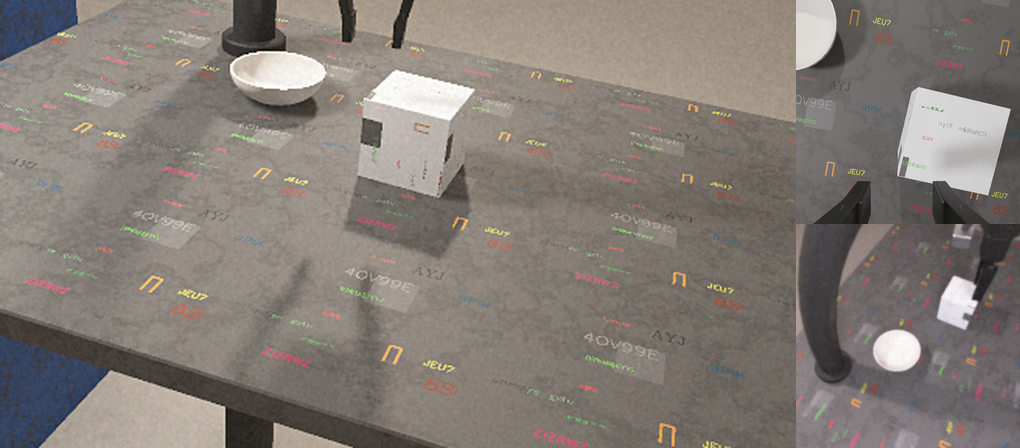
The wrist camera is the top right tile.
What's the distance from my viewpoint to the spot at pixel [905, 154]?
Approximately 18.3 centimetres
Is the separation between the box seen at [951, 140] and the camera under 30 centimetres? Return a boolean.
True
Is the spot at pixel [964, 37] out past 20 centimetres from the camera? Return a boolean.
True
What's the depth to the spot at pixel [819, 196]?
Approximately 27.4 centimetres
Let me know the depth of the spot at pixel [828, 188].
Approximately 27.4 centimetres
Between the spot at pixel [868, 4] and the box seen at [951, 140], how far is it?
Approximately 22.0 centimetres
